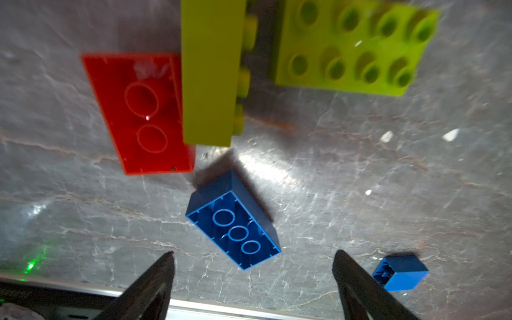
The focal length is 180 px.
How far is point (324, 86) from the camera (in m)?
0.080
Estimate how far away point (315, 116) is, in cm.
10.7
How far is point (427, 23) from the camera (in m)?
0.072
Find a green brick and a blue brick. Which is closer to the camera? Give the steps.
Green brick: pixel (349, 46), depth ≈ 7.3 cm
Blue brick: pixel (224, 211), depth ≈ 11.5 cm
Compare the depths: 7.3 < 11.5
Closer to the camera: green brick
